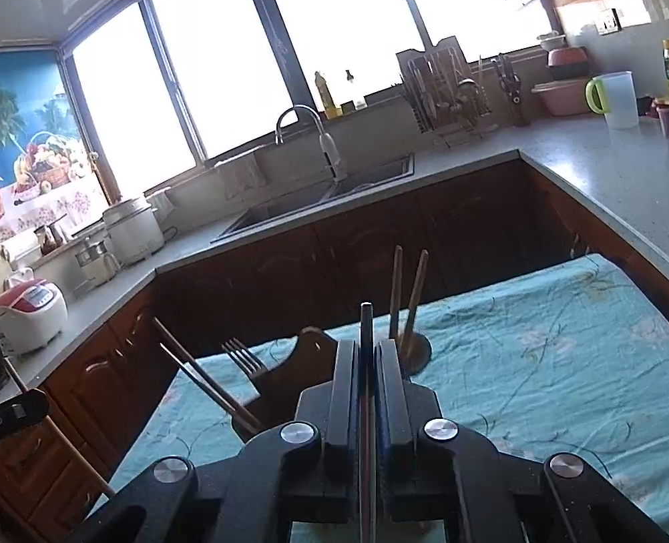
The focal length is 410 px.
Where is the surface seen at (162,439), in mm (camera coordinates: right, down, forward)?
(-267, 261, 558)

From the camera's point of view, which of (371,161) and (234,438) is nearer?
(234,438)

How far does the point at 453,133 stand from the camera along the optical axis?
1503mm

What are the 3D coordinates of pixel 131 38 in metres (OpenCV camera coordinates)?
(-1.178, -1.289, 1.851)

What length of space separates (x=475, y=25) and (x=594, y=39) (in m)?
0.573

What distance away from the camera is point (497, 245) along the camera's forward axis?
1.247m

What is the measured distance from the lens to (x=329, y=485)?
0.070 metres

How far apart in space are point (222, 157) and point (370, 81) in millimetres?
843

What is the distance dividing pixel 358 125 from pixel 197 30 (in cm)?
105.9

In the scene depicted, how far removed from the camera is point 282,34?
1.740 meters

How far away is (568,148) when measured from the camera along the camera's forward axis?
918mm

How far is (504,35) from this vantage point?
1.541 m

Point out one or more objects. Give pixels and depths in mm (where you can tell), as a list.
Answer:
- thin metal utensil (366,454)
- fork (246,357): 369 mm
- holder (316,355): 326 mm

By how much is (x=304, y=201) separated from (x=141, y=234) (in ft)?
2.727

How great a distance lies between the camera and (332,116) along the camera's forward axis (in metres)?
1.688

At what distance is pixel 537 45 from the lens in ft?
4.884

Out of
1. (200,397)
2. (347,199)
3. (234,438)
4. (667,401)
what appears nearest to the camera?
(667,401)

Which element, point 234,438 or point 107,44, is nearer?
point 234,438
